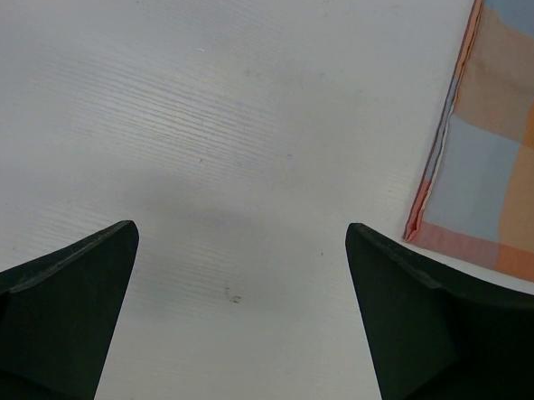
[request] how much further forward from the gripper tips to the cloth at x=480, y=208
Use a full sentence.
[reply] The along-axis distance from the fingertips to the cloth at x=480, y=208 works out to 4.9 in.
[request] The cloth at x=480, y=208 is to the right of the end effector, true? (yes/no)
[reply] Yes.
